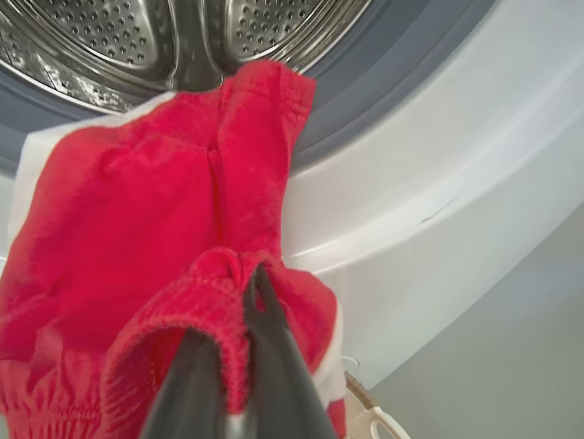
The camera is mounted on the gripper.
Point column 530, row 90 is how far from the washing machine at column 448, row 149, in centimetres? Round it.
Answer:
4 centimetres
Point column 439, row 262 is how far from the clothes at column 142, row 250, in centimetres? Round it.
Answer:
20 centimetres
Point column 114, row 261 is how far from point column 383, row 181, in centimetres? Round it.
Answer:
15 centimetres
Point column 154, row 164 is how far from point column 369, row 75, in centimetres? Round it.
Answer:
11 centimetres
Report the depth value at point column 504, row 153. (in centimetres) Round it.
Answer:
20 centimetres
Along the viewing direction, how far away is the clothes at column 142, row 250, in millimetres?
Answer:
159 millimetres
